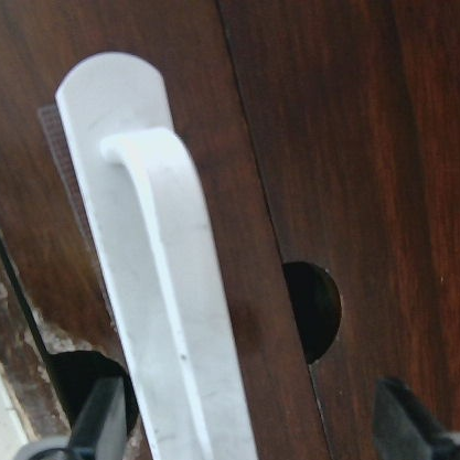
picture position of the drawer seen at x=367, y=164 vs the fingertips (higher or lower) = higher
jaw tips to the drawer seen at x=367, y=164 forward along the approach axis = 3 centimeters
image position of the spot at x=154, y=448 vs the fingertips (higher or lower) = lower
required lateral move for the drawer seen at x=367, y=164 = right
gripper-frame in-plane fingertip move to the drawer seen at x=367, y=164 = 4 centimeters right and 7 centimeters up
